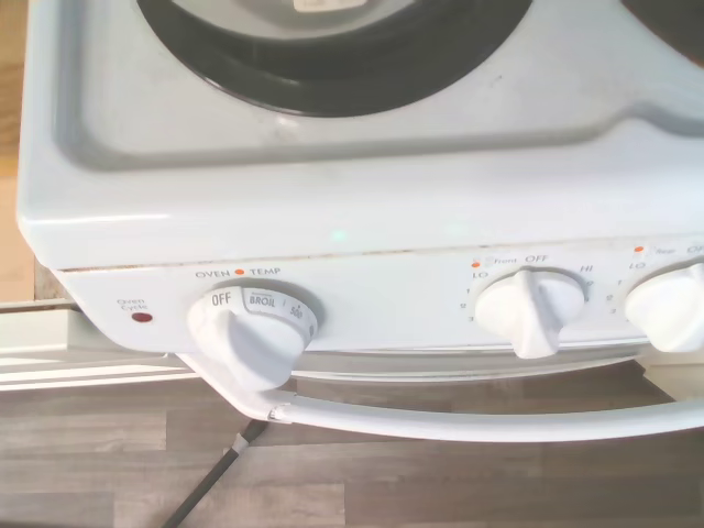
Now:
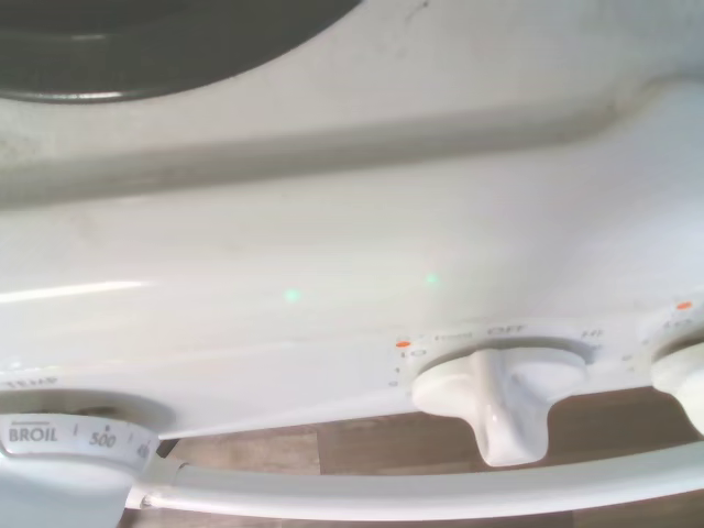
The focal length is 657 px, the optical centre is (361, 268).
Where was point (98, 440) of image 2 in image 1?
[294, 312]
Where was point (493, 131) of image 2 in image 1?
[533, 140]
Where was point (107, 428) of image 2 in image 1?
[299, 306]
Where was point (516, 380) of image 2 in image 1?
[541, 290]
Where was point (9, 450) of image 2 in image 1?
[249, 308]
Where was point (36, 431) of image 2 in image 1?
[264, 299]
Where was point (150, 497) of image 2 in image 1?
[274, 411]
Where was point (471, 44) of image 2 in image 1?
[523, 97]
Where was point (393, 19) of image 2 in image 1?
[483, 82]
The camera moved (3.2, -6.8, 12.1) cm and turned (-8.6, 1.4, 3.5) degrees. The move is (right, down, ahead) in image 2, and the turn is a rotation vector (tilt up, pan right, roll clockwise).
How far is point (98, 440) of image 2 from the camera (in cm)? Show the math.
Same point in image 1: (294, 312)
Lens distortion: small
Corrected for the turn = (294, 312) rotated by (8.6, -1.4, -3.5) degrees = (277, 218)
Shift in y = 218 - 440 = -222 px
Pixels from centre = 218 - 268 = -50 px
Depth = (focal length · move down - pixels from centre · move ahead) / shift = (657 · (-6.8) - (-50) · 12.1) / (-222) = (-4467.6 - (-605)) / (-222) = -3862.6 / (-222) = 17.4 cm
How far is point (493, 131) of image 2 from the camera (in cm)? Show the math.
Same point in image 1: (533, 140)
Lens distortion: small
Corrected for the turn = (533, 140) rotated by (8.6, -1.4, -3.5) degrees = (511, 25)
Shift in y = 25 - 131 = -106 px
Pixels from centre = 25 - 268 = -243 px
Depth = (focal length · move down - pixels from centre · move ahead) / shift = (657 · (-6.8) - (-243) · 12.1) / (-106) = (-4467.6 - (-2940.3)) / (-106) = -1527.3 / (-106) = 14.4 cm
